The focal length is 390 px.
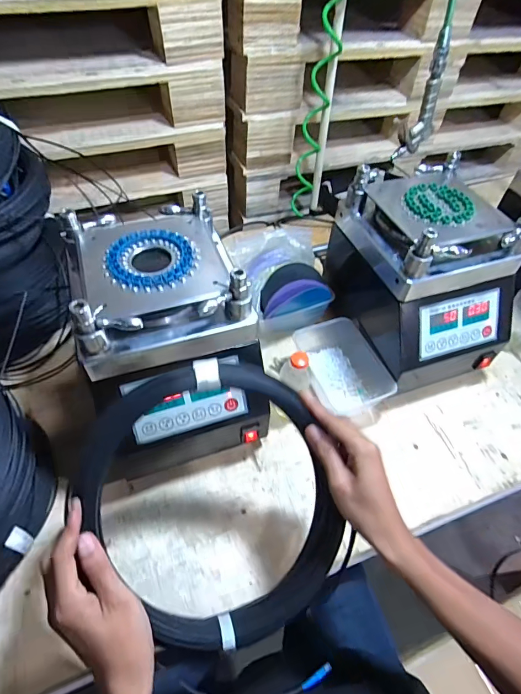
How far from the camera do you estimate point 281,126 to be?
37.94 inches

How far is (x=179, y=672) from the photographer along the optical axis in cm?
49.9

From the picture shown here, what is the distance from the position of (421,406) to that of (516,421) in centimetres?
16.5

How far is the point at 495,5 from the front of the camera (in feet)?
3.882

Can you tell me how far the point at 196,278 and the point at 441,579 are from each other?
406 mm

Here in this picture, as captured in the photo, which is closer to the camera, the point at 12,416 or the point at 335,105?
the point at 12,416

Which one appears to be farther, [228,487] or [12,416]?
[228,487]

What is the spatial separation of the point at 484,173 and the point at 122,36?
4.024ft

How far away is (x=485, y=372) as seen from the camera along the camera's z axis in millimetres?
753

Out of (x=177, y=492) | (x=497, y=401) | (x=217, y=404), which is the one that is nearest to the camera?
(x=217, y=404)

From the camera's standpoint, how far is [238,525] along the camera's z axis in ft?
1.839

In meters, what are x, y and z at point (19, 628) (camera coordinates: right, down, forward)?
(-0.298, 0.347, 0.483)

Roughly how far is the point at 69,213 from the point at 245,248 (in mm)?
319

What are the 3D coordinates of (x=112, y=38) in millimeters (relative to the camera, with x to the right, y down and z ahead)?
(-405, -845, 1074)

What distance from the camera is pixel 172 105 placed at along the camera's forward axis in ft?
2.817

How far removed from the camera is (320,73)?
876mm

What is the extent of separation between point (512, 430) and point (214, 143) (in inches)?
34.85

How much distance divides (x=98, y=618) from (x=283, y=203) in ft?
3.578

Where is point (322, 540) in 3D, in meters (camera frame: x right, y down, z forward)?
(0.070, 0.219, 0.442)

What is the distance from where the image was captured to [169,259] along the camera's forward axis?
20.21 inches

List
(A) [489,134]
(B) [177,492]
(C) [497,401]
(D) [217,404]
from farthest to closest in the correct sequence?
1. (A) [489,134]
2. (C) [497,401]
3. (B) [177,492]
4. (D) [217,404]

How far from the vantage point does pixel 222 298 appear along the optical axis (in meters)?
0.458

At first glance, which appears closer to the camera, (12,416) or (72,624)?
(72,624)
